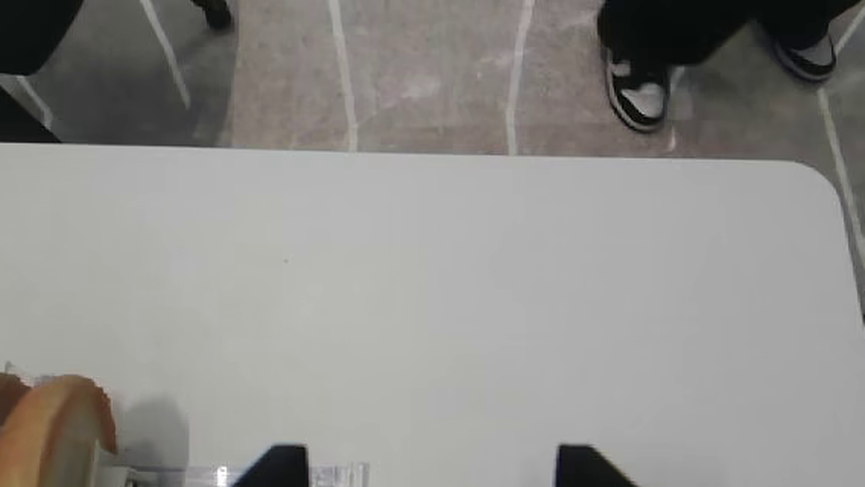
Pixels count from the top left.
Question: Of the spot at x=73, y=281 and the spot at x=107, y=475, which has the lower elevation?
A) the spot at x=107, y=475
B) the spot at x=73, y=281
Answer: B

